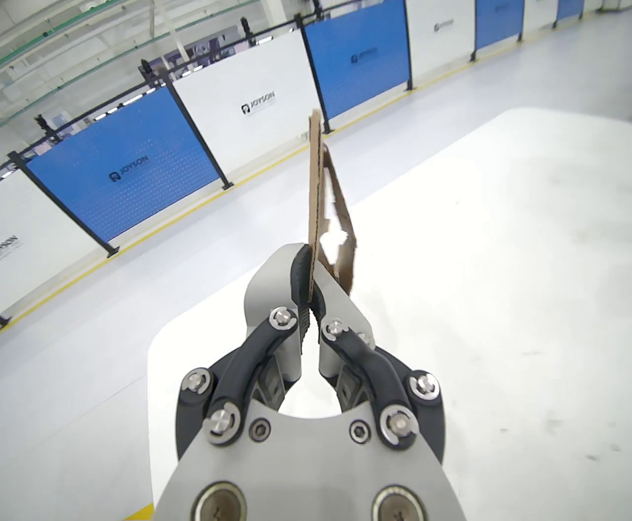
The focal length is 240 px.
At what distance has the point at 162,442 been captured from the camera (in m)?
0.268

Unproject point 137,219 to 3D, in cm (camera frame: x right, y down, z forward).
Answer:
(-175.9, -48.3, 238.1)

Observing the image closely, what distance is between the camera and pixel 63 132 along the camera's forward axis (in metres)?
1.958

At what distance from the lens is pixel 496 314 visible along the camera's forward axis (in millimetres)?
254

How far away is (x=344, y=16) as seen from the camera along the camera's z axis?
229.9cm

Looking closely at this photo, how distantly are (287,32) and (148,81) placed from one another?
137.4 cm

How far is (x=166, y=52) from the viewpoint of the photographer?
3.014m

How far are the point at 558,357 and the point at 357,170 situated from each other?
2033 millimetres

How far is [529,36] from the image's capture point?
3.408 metres

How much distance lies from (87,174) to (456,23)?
4.784 meters

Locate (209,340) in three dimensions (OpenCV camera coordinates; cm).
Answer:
(-14.7, 11.2, 35.2)

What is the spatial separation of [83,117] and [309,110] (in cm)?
216.7

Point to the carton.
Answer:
(321, 206)

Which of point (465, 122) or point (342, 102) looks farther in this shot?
point (342, 102)

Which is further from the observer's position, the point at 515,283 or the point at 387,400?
the point at 515,283

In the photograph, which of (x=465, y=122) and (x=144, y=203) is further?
(x=144, y=203)

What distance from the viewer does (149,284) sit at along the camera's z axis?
1786 mm

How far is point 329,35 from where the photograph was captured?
2335mm
